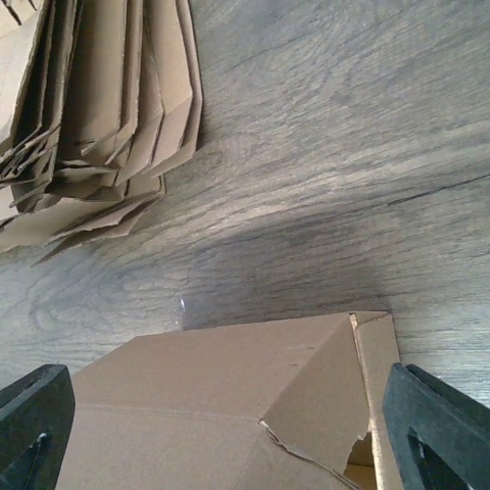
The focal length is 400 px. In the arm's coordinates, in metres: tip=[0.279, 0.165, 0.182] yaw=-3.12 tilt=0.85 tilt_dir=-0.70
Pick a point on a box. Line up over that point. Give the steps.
Box: at (259, 405)
Spot straight below the gripper: (425, 326)
Offset right in the image ≈ -0.020 m
Offset up in the image ≈ -0.017 m
Image right, in the arm's axes = (cos(yaw), sin(yaw)) = (cos(-3.12), sin(-3.12)) = (-1.000, -0.022)
Image up, in the arm's axes = (-sin(yaw), cos(yaw)) = (0.022, -1.000)
Move = offset right * image right + offset up * image up = -0.020 * (-1.000, -0.022) + (-0.017) * (0.022, -1.000) = (0.020, 0.017) m
Target = tip + move = (0.279, 0.165) + (0.020, 0.017) = (0.299, 0.182) m
Length of the move = sqrt(0.020^2 + 0.017^2) = 0.026 m
Lined up before the move (within 0.02 m)? 0.026 >= 0.02, so no
